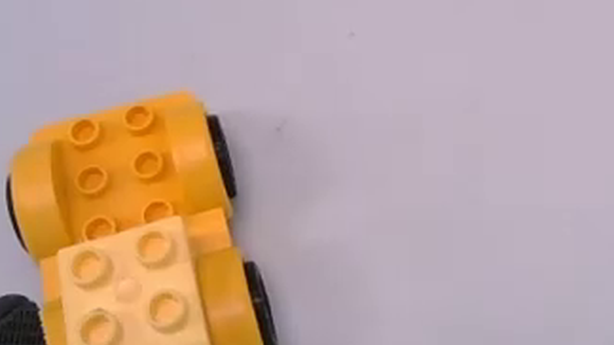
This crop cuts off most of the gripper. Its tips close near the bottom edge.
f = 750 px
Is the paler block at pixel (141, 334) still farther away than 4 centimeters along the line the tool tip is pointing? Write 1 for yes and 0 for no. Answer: 1
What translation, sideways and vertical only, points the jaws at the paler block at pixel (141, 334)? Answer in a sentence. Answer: For the TCP to aim directly at the paler block at pixel (141, 334), the required in-plane correction is 6.1 centimeters left and 6.3 centimeters down.
